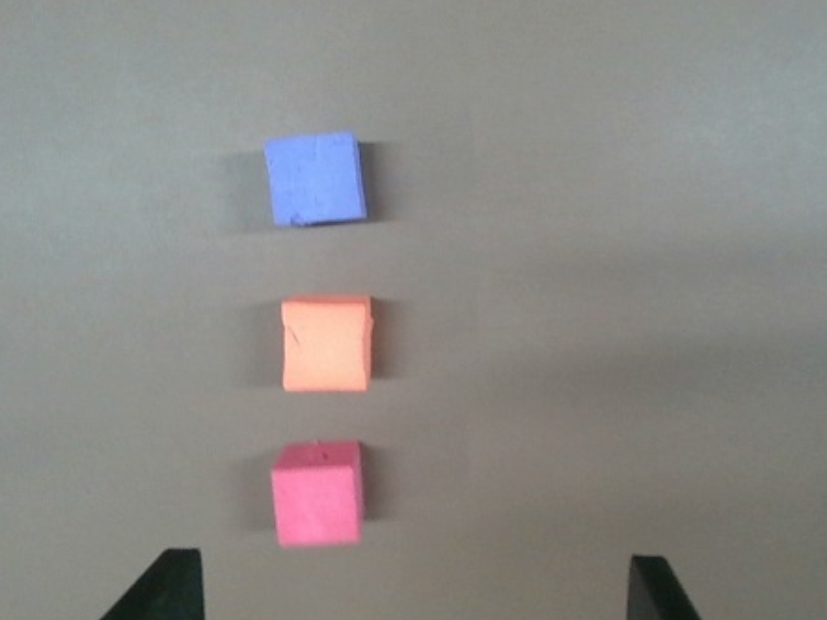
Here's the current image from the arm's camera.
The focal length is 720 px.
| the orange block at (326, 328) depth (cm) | 51.3 |
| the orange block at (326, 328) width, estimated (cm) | 5.9 |
